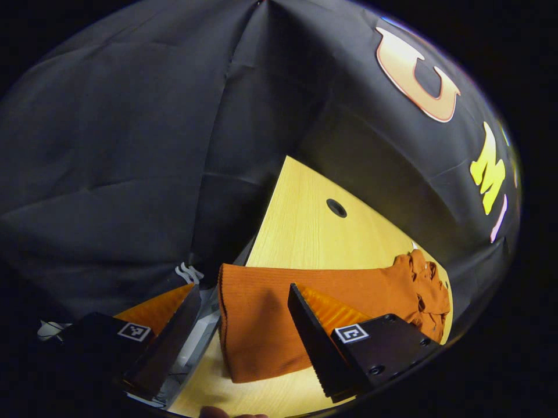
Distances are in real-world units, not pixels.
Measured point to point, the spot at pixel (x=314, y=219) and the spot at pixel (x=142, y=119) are 35.0 centimetres apart.
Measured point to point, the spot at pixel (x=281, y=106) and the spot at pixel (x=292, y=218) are 29.6 centimetres apart.
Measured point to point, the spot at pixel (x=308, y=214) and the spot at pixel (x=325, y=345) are 24.8 centimetres apart.
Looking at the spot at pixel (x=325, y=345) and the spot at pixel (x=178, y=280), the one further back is the spot at pixel (x=178, y=280).
